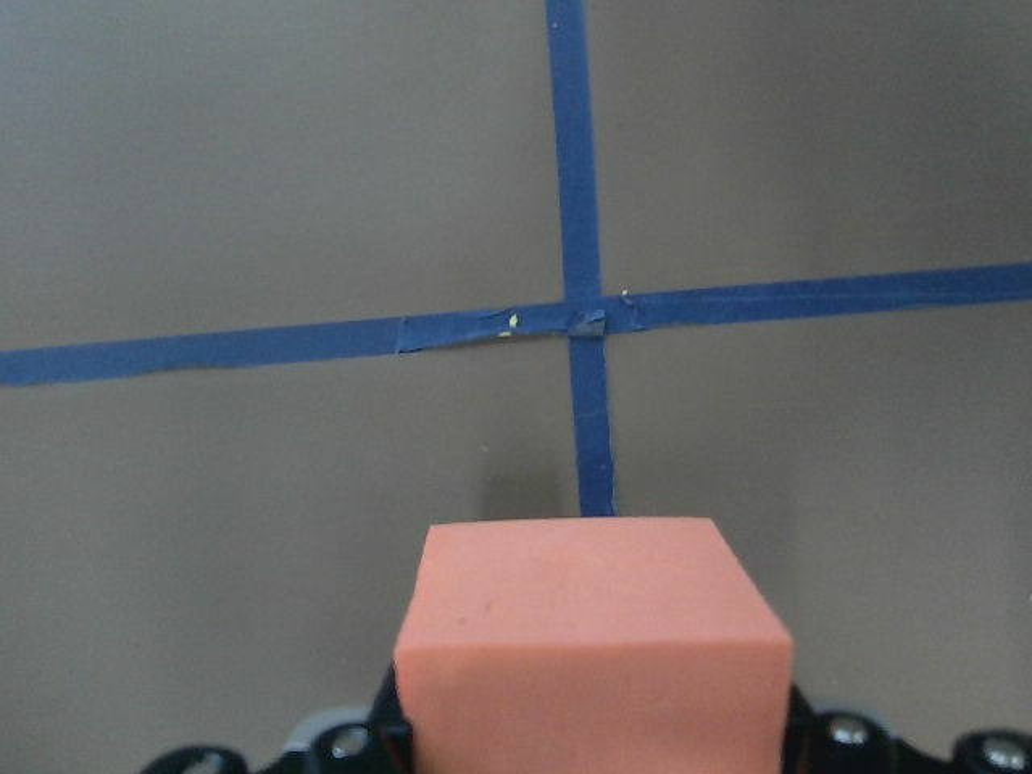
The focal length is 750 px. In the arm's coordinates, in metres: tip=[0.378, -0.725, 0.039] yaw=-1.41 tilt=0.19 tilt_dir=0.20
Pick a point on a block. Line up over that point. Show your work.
Block: at (568, 645)
Going straight down, the gripper lands at: (575, 658)
Gap right in the picture ≈ -0.003 m
Gap up in the picture ≈ 0.014 m
Picture right, in the arm's axes = (cos(yaw), sin(yaw)) = (cos(-1.41), sin(-1.41)) = (0.160, -0.987)
Picture up, in the arm's axes = (-sin(yaw), cos(yaw)) = (0.987, 0.160)
Move = gap right * picture right + gap up * picture up = -0.003 * (0.160, -0.987) + 0.014 * (0.987, 0.160) = (0.013, 0.005) m
Target = tip + move = (0.378, -0.725) + (0.013, 0.005) = (0.391, -0.720) m
Distance to move = sqrt(0.013^2 + 0.005^2) = 0.014 m
Lined up already (within 0.02 m)? 0.014 < 0.02, so yes
